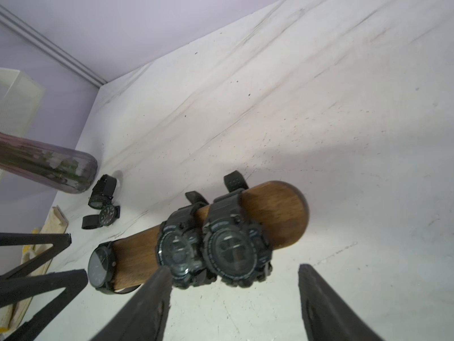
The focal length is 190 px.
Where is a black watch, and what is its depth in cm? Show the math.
Pixel: (236, 252)
Opposite edges: (203, 245), (258, 223)
Apparent size = sqrt((258 - 203)^2 + (245 - 223)^2) = 59 px
True size ≈ 4.6 cm
Depth = focal length * true size / apparent size = 190 * 4.6 / 59 = 14.8 cm
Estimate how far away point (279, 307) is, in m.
0.198
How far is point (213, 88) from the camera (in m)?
0.368
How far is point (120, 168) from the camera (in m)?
0.445
